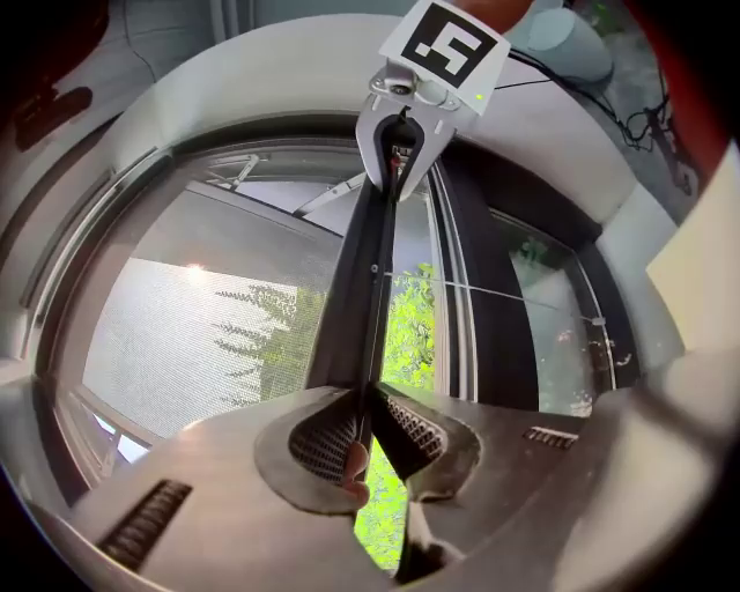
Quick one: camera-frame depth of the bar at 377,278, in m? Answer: 0.132 m
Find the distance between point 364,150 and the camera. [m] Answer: 0.157 m
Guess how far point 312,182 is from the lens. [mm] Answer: 410 mm
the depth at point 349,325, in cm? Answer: 11.6 cm
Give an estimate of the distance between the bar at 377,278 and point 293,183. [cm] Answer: 46.2 cm
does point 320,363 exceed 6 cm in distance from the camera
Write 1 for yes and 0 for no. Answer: 1
